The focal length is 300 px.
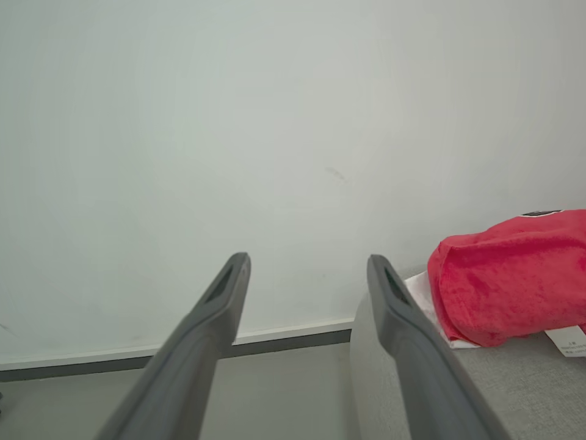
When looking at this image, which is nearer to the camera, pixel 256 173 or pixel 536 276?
pixel 536 276

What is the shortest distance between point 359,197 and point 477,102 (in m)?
0.28

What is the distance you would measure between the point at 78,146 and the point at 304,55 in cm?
46.0

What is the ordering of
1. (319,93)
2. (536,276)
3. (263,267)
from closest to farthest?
(536,276) → (319,93) → (263,267)

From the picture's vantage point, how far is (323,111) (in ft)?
1.85

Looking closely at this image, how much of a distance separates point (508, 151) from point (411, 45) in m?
0.28

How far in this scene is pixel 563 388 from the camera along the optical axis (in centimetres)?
19.3

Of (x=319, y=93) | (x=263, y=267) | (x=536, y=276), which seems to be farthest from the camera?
(x=263, y=267)

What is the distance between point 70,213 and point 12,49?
30.5 cm

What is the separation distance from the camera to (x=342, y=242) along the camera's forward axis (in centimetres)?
65.3

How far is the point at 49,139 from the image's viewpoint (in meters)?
0.59

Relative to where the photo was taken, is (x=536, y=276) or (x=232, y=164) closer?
(x=536, y=276)

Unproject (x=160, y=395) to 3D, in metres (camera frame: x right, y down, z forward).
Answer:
(-0.027, 0.035, 0.058)

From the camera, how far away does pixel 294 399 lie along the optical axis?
0.62 meters

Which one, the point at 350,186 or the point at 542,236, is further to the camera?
the point at 350,186

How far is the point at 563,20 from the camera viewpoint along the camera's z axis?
491 millimetres

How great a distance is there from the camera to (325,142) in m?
0.58

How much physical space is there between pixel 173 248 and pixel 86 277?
22.7 centimetres

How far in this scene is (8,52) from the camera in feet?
1.79

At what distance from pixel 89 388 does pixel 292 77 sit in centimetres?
89.4

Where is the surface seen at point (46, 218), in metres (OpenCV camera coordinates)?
(-0.523, -0.003, 0.651)

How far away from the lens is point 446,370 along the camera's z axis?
6.0 centimetres

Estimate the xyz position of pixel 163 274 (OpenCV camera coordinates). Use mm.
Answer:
(-297, 124, 691)
